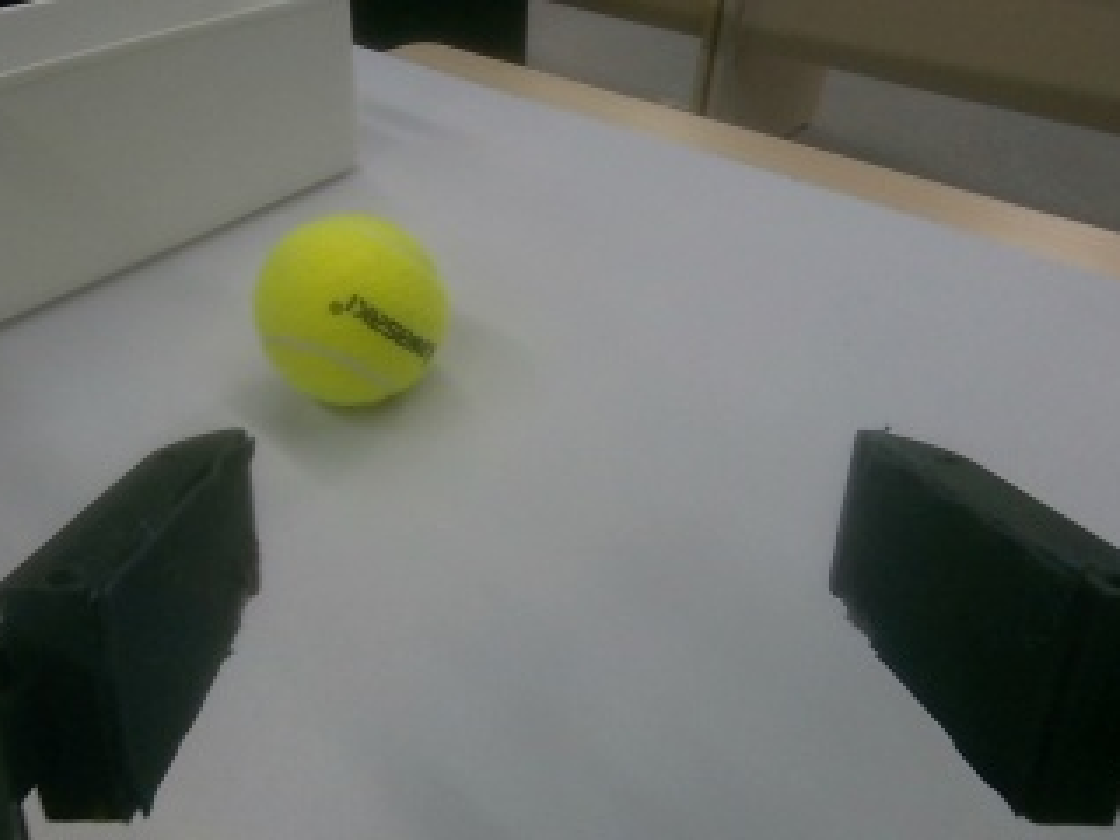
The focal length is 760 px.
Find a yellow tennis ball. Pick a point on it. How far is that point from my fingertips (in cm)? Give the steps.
Where the fingertips would meet: at (538, 464), depth ≈ 11.2 cm
Yellow tennis ball: at (348, 299), depth ≈ 24.2 cm
Ahead = object depth - fingertip depth = 24.2 - 11.2 = 13.0 cm
Right of the fingertips ≈ -5.0 cm
Down from the fingertips ≈ -4.5 cm
Straight-line distance = sqrt(ahead^2 + right^2 + down^2) = sqrt(13.0^2 + (-5.0)^2 + (-4.5)^2) = 14.6 cm
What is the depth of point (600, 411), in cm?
28.1
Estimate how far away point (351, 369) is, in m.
0.252
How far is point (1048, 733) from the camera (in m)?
0.069
